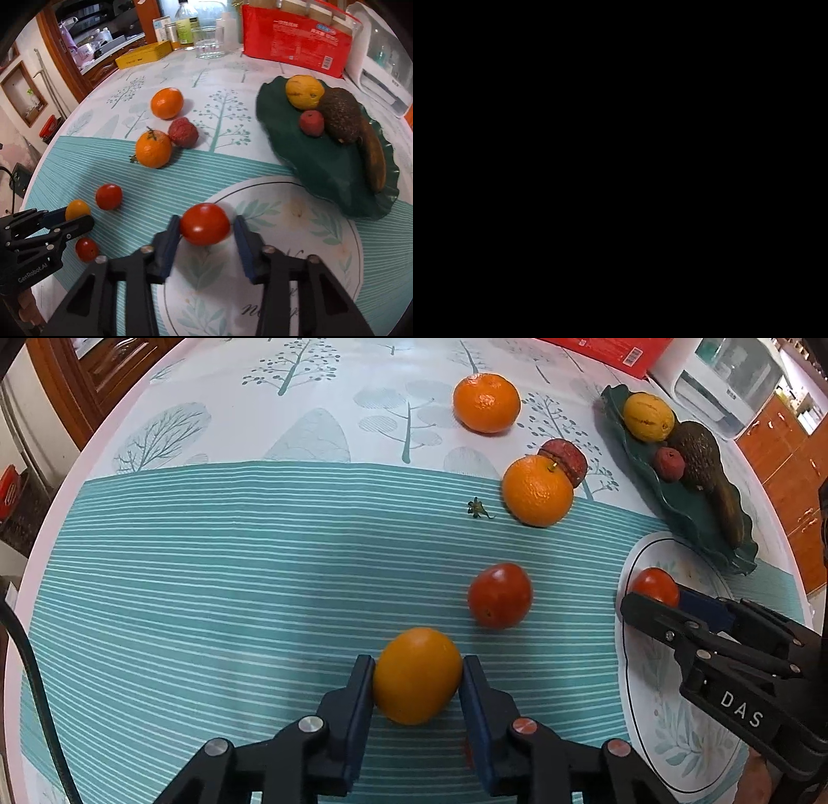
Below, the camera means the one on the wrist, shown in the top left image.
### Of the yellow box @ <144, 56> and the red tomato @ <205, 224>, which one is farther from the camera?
The yellow box.

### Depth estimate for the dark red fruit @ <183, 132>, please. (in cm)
15.0 cm.

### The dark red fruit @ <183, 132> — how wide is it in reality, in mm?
34 mm.

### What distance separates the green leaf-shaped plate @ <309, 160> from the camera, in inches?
5.4 in.

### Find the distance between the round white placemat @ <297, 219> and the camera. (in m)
0.121 m.

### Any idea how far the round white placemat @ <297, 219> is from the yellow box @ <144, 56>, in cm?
54.6 cm.

